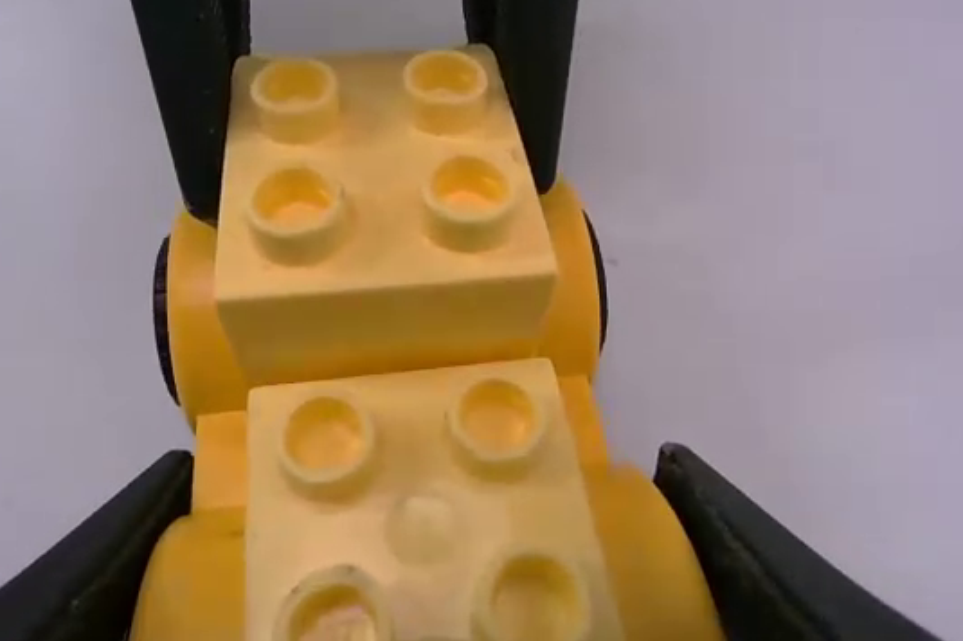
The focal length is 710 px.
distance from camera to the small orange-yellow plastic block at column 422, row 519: 6.2 centimeters.
